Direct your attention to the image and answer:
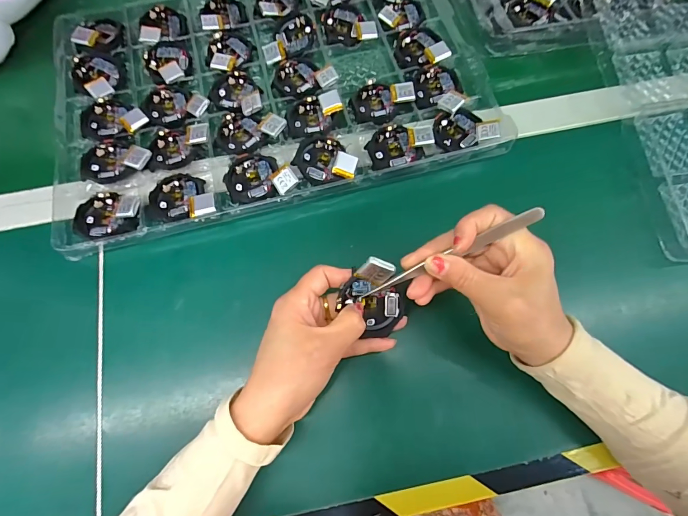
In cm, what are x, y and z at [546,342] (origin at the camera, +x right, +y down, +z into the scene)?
(12.9, 5.4, 22.7)

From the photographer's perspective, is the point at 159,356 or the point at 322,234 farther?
the point at 322,234

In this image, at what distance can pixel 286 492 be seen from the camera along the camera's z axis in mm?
275

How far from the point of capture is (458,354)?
0.997 feet

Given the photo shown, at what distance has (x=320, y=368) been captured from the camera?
228 mm

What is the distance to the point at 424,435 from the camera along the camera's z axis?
0.289 metres

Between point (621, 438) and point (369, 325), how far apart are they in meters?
0.189

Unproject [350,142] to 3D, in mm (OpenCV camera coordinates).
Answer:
(6, -117, 359)

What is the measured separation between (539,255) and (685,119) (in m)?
0.272

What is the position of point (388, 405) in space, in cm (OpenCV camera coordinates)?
(3.8, 12.4, 30.0)

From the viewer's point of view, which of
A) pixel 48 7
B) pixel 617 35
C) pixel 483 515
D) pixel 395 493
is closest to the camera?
pixel 395 493

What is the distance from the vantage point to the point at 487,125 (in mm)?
342

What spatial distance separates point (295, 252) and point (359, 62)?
9.07 inches

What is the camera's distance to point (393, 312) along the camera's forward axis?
0.265 meters

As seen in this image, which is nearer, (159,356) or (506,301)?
(506,301)

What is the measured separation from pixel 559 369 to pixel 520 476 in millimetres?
104

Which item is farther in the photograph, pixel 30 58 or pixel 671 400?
pixel 30 58

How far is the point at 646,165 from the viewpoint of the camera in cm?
33.4

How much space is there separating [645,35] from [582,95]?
0.078 meters

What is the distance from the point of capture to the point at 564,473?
0.893 ft

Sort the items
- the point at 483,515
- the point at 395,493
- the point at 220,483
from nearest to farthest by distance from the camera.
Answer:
the point at 220,483 < the point at 395,493 < the point at 483,515

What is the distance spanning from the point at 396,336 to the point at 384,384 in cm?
4.2

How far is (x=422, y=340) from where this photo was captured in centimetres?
31.1
